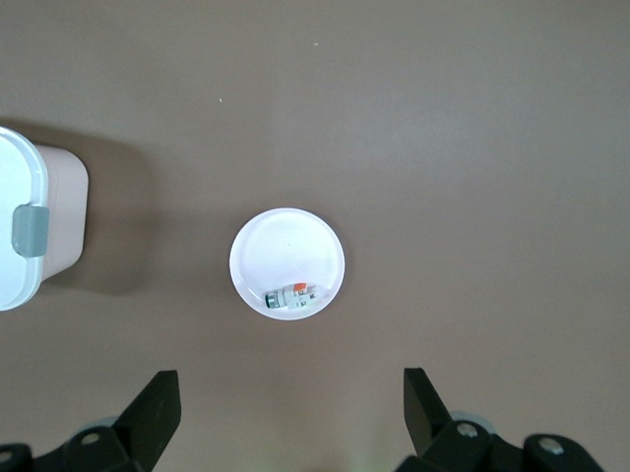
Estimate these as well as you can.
**Could you say which is larger in real life, the grey latch or the plate at (285, 246)?**
The plate.

**Camera stays still; the grey latch moves. Right or left to be horizontally centred?**
Right.

**Does the grey latch appear to the left or to the right of the plate at (285, 246) in the frame?**
Left.

